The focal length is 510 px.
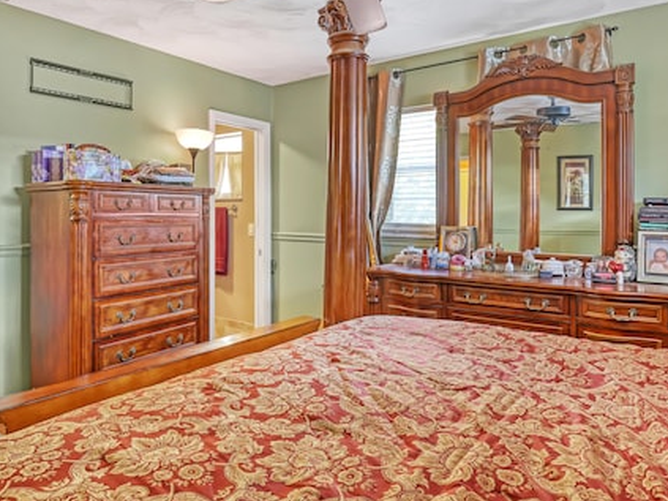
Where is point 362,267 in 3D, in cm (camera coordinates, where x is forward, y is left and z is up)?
(303, -16, -10)

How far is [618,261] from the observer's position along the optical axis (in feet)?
9.81

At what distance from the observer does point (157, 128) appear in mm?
3612

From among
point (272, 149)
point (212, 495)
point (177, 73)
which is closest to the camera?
point (212, 495)

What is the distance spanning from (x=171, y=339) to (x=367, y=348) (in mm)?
1795

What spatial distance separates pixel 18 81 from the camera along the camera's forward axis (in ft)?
9.14

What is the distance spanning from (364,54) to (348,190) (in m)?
0.80

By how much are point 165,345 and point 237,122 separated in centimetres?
209

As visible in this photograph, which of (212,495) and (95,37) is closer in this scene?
(212,495)

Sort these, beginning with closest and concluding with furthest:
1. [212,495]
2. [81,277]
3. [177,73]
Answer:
1. [212,495]
2. [81,277]
3. [177,73]

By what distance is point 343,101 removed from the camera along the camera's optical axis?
2935mm

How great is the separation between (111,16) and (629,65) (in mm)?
3076

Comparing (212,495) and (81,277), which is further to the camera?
(81,277)

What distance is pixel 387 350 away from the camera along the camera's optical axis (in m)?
1.67

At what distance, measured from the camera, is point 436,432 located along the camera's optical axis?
3.56ft

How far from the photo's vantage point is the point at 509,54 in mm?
3420

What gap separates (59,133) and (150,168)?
0.62 meters

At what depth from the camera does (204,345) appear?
81.4 inches

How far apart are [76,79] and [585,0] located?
3.09 metres

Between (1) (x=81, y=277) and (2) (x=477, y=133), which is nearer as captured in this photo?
(1) (x=81, y=277)

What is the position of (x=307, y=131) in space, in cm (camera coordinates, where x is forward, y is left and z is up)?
(443, 25, 105)

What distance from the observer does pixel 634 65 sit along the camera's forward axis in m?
3.05

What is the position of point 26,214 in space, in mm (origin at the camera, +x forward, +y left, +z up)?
(2880, 1844, 216)
